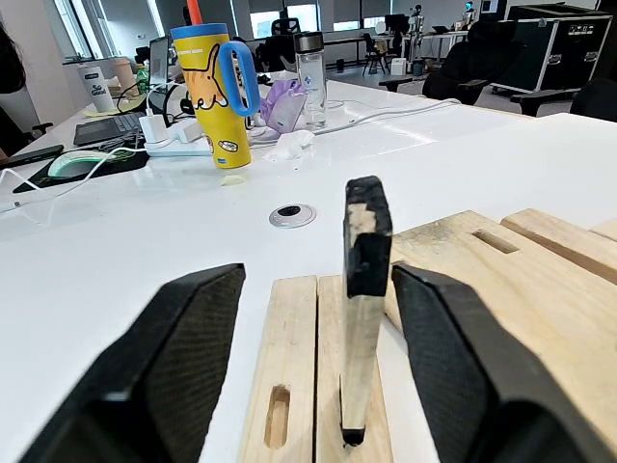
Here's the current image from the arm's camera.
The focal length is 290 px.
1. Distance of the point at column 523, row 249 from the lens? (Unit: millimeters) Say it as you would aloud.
Two hundred thirty-two millimetres.
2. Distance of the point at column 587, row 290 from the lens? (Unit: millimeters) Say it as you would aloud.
One hundred ninety millimetres.
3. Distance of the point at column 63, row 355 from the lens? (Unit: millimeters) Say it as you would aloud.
Two hundred eighteen millimetres.
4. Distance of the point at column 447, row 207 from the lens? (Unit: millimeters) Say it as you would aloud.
Three hundred forty millimetres.
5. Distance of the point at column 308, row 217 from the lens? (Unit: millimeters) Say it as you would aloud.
Three hundred fifty-one millimetres.
